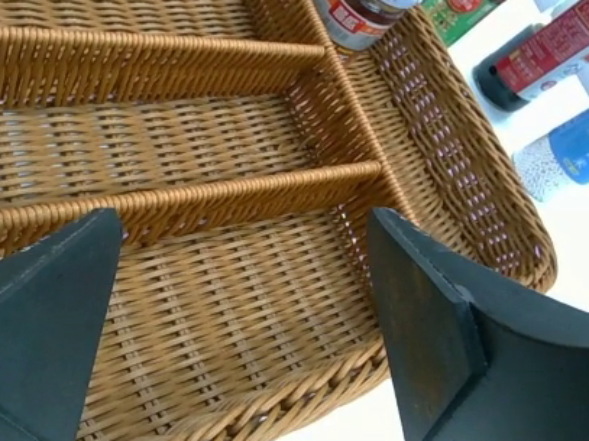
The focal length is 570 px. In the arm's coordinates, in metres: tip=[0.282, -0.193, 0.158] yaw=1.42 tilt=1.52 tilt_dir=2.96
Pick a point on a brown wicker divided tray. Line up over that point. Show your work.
Brown wicker divided tray: at (39, 52)
Where the gripper would land: (86, 356)
Offset right in the picture ~ -0.057 m
Offset up in the picture ~ 0.113 m
Picture right, in the arm's axes = (cos(yaw), sin(yaw)) = (cos(1.42), sin(1.42)) = (0.150, 0.989)
Picture up, in the arm's axes = (-sin(yaw), cos(yaw)) = (-0.989, 0.150)
Move = offset right * picture right + offset up * picture up = -0.057 * (0.150, 0.989) + 0.113 * (-0.989, 0.150) = (-0.120, -0.039) m
Target = tip + move = (0.282, -0.193) + (-0.120, -0.039) = (0.162, -0.232) m
Distance to move = sqrt((-0.120)**2 + (-0.039)**2) = 0.126 m
Already lined up (within 0.02 m)? 0.126 >= 0.02, so no
